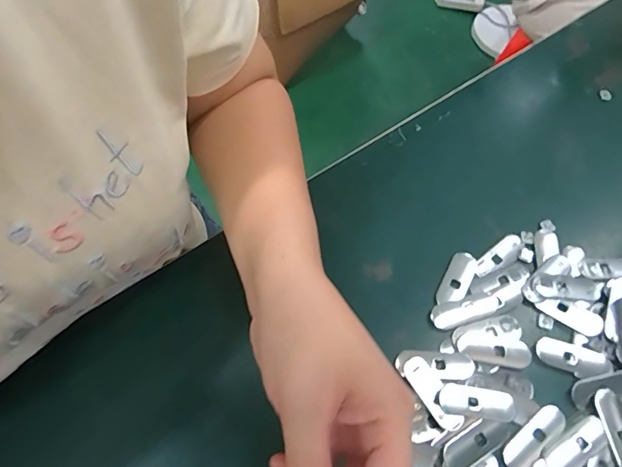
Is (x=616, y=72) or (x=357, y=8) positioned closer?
(x=616, y=72)

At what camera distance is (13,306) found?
0.223 meters

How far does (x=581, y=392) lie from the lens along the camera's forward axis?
29.7cm

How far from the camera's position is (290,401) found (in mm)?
179

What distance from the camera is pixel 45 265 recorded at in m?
0.221

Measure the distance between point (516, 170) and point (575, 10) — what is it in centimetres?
54.2

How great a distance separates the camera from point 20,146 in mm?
184

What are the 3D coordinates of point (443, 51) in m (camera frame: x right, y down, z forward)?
(0.425, -0.585, 1.441)

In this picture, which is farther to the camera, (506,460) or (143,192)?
(506,460)

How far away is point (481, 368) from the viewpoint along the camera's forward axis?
0.999 feet

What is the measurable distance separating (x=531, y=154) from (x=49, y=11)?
386 mm

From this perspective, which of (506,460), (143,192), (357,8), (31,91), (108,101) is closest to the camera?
(31,91)

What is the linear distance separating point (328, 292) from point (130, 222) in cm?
11.4

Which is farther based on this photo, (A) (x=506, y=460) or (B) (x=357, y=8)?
(B) (x=357, y=8)

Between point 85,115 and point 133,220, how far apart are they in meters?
0.060

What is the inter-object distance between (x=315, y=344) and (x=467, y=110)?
33.1cm

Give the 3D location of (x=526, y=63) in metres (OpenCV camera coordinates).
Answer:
(0.224, -0.177, 0.466)

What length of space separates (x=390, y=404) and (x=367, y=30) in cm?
156.9

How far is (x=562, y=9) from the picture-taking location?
0.773m

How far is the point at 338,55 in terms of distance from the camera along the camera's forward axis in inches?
61.54

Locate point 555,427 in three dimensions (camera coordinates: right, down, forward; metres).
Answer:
(0.156, 0.124, 0.285)

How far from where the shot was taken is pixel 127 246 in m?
0.245

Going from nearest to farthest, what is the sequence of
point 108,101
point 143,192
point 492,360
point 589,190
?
point 108,101
point 143,192
point 492,360
point 589,190
